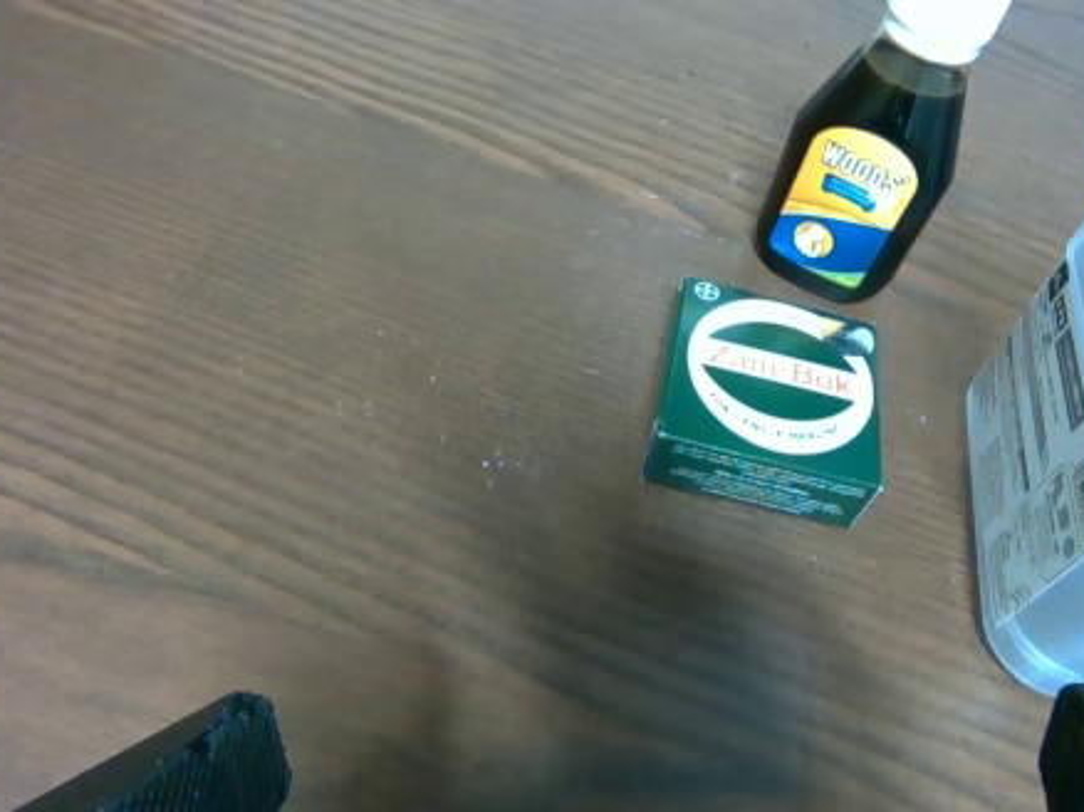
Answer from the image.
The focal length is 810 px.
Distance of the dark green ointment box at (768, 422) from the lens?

Roughly 224 mm.

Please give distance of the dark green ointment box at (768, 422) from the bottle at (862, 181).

I'd say 89 mm.

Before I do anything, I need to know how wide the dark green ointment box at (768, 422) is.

The dark green ointment box at (768, 422): about 62 mm.

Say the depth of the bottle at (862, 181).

About 253 mm from the camera.

